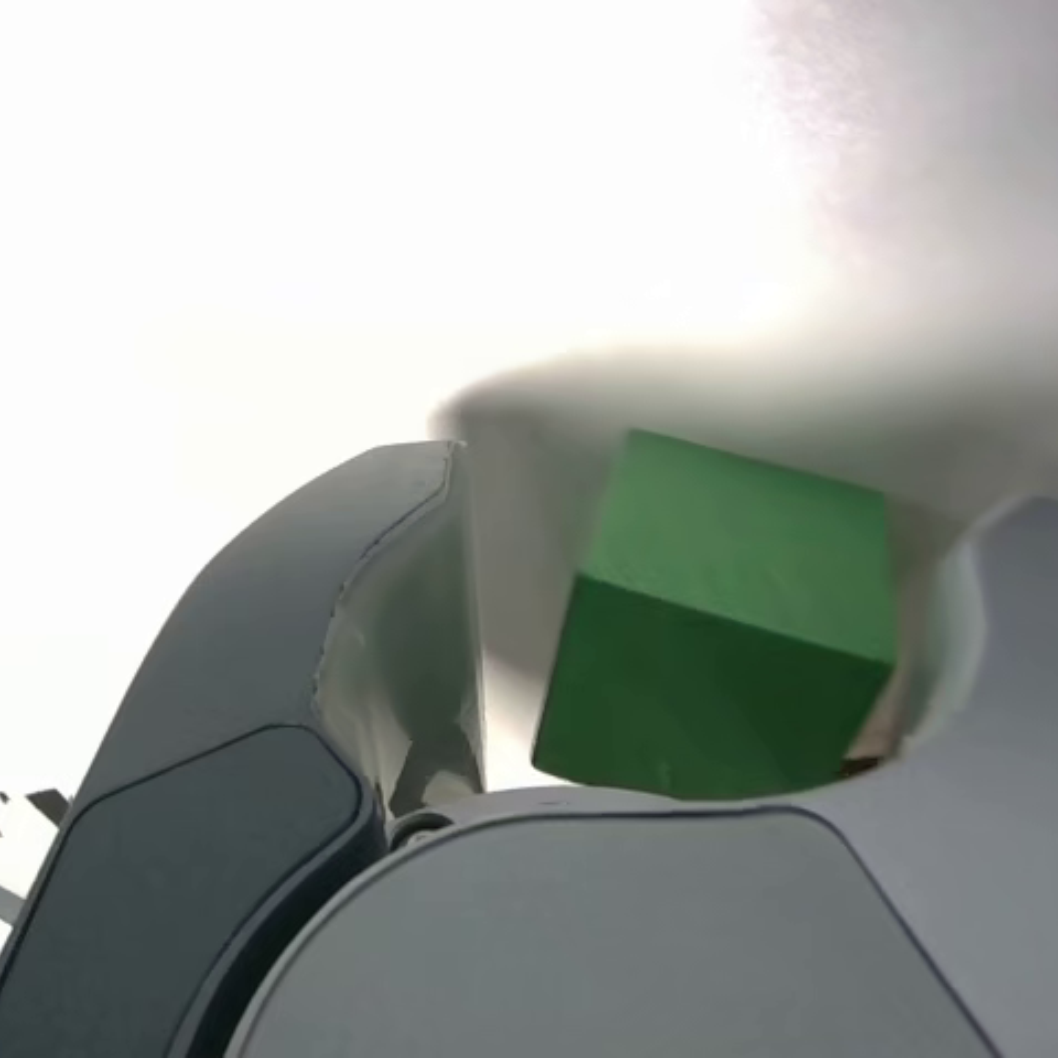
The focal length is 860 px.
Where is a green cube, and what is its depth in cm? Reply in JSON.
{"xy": [726, 629], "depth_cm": 10.3}
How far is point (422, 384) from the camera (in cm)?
14.8
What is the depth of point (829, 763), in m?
0.11
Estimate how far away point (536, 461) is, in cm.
14.9
